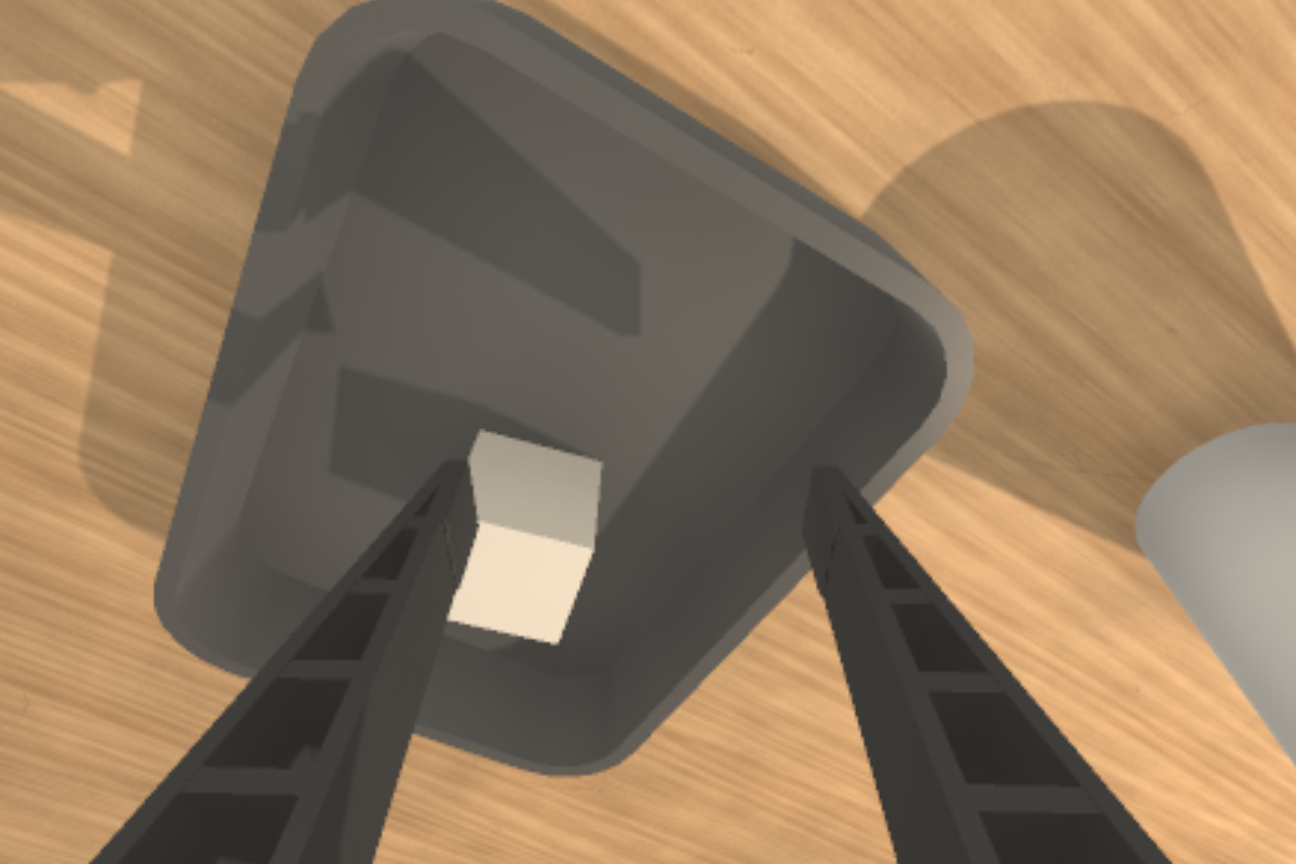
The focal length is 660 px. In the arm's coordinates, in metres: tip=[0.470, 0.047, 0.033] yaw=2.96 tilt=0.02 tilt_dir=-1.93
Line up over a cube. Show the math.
Cube: at (528, 537)
Where the gripper would land: (640, 391)
Offset right in the image ≈ -0.025 m
Offset up in the image ≈ -0.020 m
Image right, in the arm's axes = (cos(yaw), sin(yaw)) = (cos(2.96), sin(2.96)) = (-0.984, 0.181)
Image up, in the arm's axes = (-sin(yaw), cos(yaw)) = (-0.181, -0.984)
Move = offset right · image right + offset up · image up = -0.025 · (-0.984, 0.181) + (-0.020) · (-0.181, -0.984) = (0.028, 0.015) m
Target = tip + move = (0.470, 0.047) + (0.028, 0.015) = (0.498, 0.062) m
Length of the move = √(0.028² + 0.015²) = 0.032 m
Lined up before moving (within 0.02 m)? 0.032 ≥ 0.02, so no
